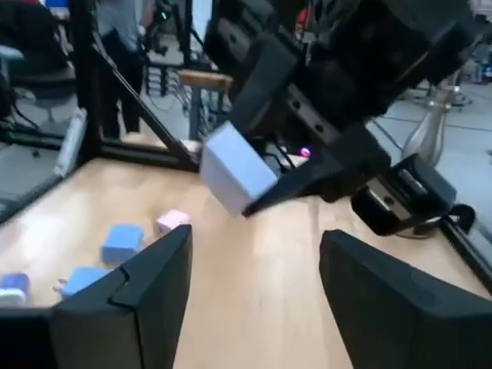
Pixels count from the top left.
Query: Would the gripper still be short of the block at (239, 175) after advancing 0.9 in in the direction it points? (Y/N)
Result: Y
